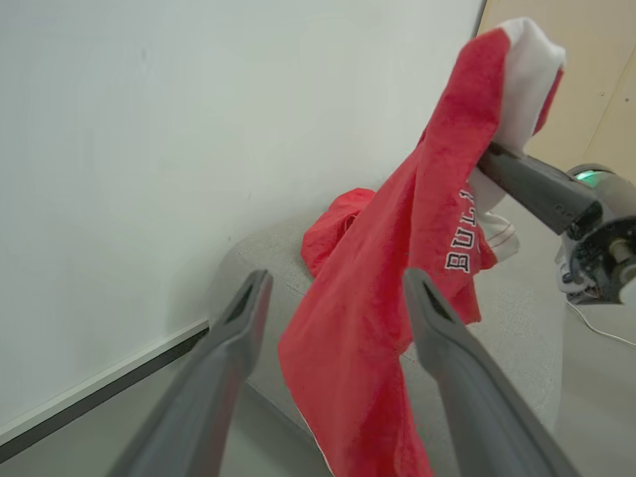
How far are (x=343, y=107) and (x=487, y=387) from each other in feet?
2.950

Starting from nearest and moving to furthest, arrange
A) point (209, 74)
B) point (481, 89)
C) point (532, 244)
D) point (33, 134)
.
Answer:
point (481, 89)
point (33, 134)
point (209, 74)
point (532, 244)

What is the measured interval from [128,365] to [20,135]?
0.440m

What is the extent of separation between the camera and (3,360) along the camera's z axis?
0.453 meters

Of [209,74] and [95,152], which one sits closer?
[95,152]

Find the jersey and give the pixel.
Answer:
[368,297]

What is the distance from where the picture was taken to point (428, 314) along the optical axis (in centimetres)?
8.2

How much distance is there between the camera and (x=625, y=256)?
0.154m

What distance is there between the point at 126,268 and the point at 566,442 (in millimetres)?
979

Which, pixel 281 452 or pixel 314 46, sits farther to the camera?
pixel 314 46

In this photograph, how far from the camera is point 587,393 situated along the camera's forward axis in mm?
797

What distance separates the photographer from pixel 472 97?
6.44 inches

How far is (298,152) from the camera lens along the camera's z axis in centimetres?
80.3

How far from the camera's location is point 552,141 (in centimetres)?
131.5

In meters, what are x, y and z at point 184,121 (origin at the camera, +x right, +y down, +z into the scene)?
(-0.221, -0.194, 0.548)

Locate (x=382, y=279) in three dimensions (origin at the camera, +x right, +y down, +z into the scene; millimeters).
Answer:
(37, 24, 185)

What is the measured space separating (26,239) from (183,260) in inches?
10.16

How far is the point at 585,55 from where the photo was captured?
1159 millimetres
